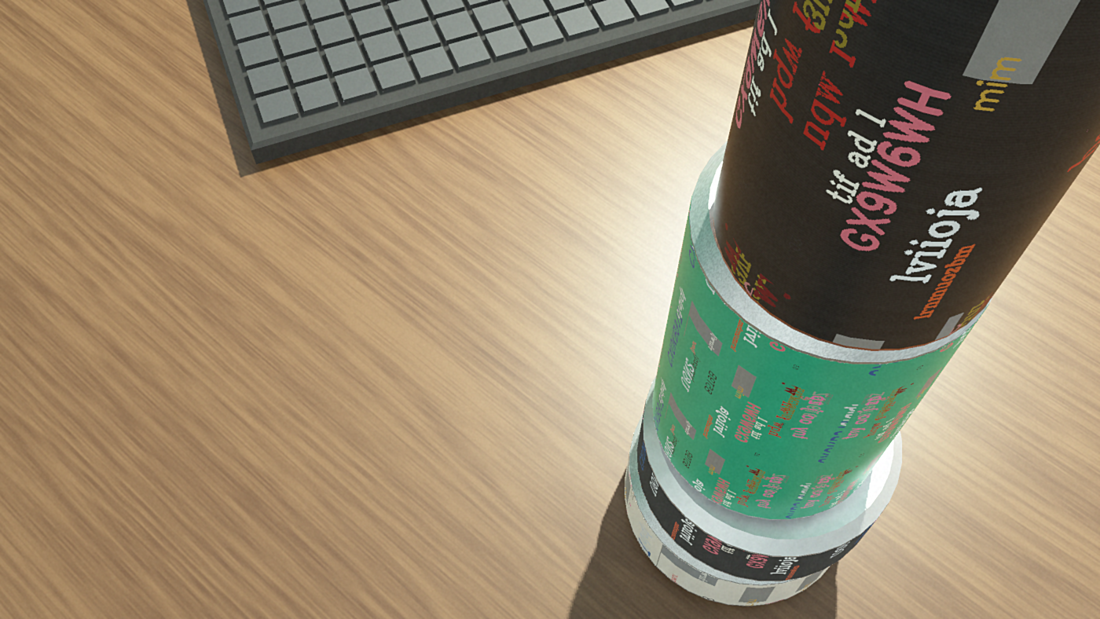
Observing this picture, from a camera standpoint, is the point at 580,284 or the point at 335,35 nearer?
the point at 580,284

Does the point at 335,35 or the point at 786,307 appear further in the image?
the point at 335,35

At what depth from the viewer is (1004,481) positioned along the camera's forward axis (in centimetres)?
39.8

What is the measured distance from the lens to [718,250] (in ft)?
0.776

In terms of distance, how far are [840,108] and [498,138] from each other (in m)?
0.332

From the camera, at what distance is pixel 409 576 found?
0.379 metres

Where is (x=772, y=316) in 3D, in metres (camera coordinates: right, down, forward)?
(0.050, 0.002, 0.228)

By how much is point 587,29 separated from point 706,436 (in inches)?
10.94

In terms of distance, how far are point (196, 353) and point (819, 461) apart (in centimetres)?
26.9

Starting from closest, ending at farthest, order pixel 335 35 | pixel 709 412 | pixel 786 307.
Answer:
pixel 786 307 → pixel 709 412 → pixel 335 35

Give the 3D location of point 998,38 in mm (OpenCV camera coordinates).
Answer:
(63, -38, 143)

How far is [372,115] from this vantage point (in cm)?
47.9

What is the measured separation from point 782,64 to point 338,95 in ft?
1.127

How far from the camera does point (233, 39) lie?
19.77 inches

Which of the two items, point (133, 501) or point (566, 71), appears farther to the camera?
point (566, 71)

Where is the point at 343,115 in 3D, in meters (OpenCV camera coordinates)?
(-0.096, -0.091, 0.477)

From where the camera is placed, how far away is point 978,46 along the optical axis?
0.475 feet

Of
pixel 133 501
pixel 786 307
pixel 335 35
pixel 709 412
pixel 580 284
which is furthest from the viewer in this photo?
pixel 335 35

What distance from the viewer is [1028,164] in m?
0.166

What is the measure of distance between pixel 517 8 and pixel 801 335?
331mm

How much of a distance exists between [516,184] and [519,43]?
0.247 feet

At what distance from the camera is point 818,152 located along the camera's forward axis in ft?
0.584

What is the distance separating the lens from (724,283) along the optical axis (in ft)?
0.769
